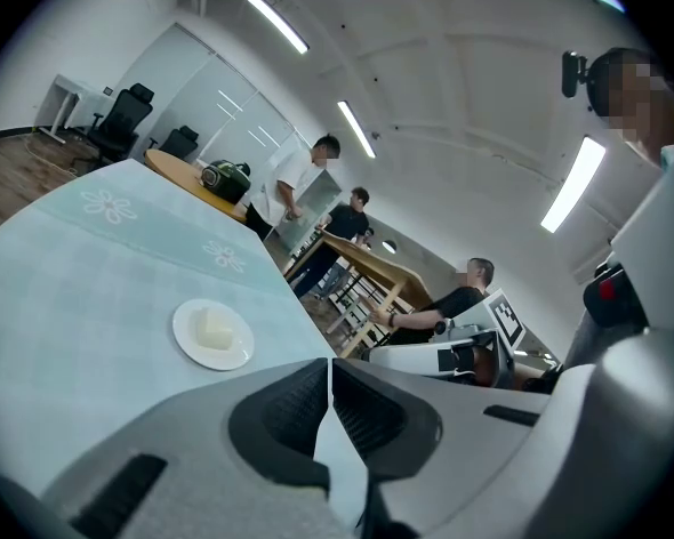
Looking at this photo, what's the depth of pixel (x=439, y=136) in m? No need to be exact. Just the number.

2.2

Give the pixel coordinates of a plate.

(x=211, y=334)

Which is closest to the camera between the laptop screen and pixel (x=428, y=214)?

Not in this picture.

